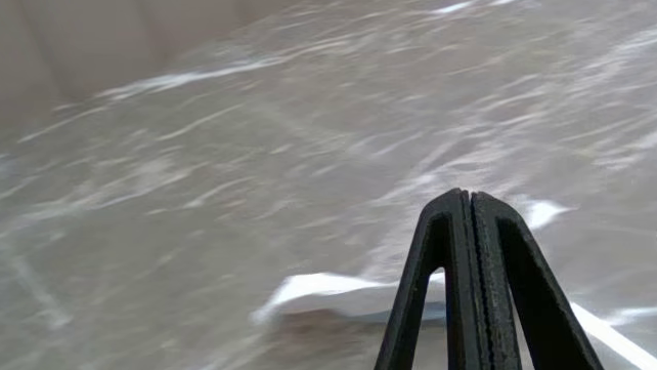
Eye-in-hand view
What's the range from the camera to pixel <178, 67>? 0.543 m
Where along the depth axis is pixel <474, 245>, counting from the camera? 0.098 m
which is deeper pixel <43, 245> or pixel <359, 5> pixel <359, 5>
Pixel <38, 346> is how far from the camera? 0.325 m
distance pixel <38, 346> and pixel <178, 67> 0.276 m
